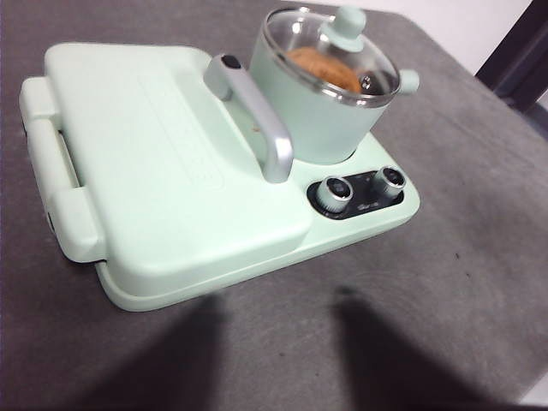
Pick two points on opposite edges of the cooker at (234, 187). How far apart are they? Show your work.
Actual size ≈ 21.1 cm
Edge pixels: (213, 57), (250, 278)
Size in pixels = √((250 − 213)² + (278 − 57)²) = 224 px
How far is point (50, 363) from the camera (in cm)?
27.3
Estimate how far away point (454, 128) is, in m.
0.729
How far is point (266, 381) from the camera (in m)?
0.318
